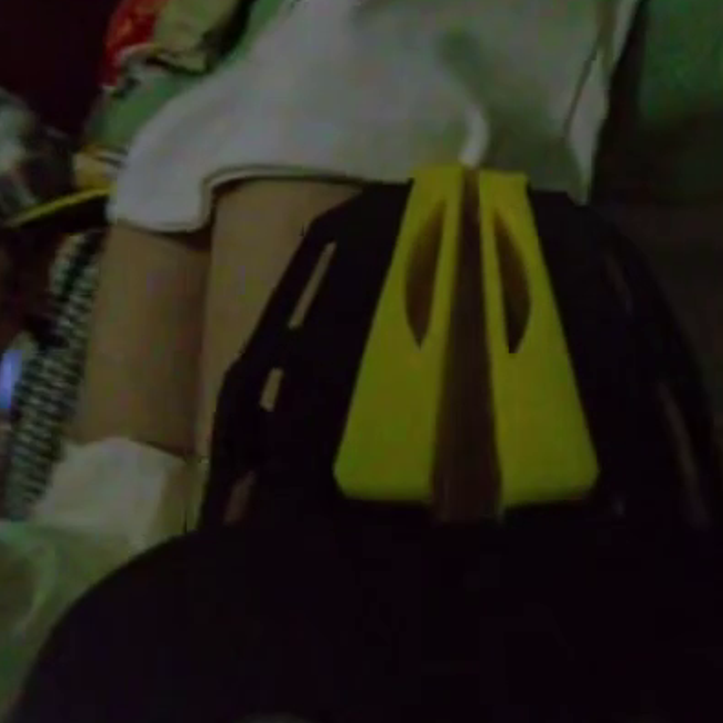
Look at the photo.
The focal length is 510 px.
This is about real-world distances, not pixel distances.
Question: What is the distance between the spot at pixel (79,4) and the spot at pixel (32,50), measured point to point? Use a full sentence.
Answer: The spot at pixel (79,4) and the spot at pixel (32,50) sit about 171mm from each other.

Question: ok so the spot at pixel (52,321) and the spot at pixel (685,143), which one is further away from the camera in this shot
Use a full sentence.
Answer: Looking at the spot at pixel (52,321) and the spot at pixel (685,143), the one further back is the spot at pixel (52,321).

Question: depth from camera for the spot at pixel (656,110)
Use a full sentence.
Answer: From where the picture was taken, the spot at pixel (656,110) is about 218mm away.

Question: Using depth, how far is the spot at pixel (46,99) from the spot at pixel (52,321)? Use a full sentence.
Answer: The spot at pixel (46,99) and the spot at pixel (52,321) are 582mm apart.

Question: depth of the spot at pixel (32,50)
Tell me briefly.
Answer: The spot at pixel (32,50) is at a depth of 1015mm.

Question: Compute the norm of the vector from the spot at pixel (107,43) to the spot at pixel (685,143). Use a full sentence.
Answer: Measured in 3D, the distance from the spot at pixel (107,43) to the spot at pixel (685,143) is 1390mm.

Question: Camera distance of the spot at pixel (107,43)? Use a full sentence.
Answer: From the lens, the spot at pixel (107,43) is about 1097mm away.

